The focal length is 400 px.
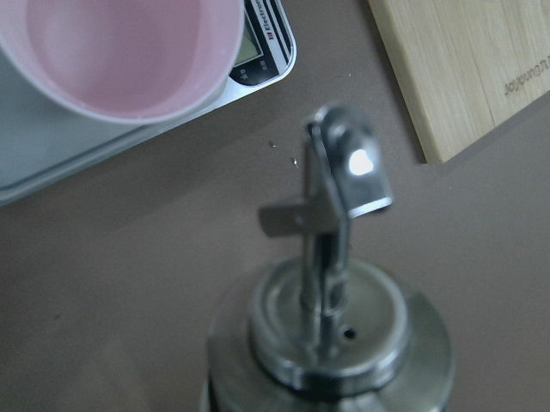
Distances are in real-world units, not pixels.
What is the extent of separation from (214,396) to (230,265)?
5.26 inches

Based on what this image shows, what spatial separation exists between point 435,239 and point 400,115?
0.113m

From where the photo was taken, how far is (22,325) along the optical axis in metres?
0.231

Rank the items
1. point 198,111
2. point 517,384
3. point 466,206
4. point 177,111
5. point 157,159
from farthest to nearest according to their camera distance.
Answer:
point 517,384, point 466,206, point 157,159, point 198,111, point 177,111

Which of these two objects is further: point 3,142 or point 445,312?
point 445,312

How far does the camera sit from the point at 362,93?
29.9 centimetres

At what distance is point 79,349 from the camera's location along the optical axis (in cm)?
24.5

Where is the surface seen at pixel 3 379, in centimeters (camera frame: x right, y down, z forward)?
(-15.9, 10.3, 23.1)

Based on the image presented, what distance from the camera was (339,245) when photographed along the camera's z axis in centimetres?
12.0

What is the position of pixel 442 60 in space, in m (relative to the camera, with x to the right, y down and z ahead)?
(0.127, -0.110, 0.303)

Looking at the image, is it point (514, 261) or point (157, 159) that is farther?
point (514, 261)

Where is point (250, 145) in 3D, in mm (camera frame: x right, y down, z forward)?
(-17, -40, 271)

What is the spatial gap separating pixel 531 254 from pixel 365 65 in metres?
0.265

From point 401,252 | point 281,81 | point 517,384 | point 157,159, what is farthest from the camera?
point 517,384

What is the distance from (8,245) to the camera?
0.732ft

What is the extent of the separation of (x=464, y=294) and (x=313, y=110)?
0.749 ft

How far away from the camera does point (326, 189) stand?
0.359 feet

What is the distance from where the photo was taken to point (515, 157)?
14.60 inches

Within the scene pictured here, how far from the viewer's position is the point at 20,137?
0.187 m

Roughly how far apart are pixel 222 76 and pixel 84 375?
214mm

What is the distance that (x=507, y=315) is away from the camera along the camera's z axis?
0.397 metres

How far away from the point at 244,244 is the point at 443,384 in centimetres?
16.6

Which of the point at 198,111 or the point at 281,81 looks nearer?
the point at 198,111
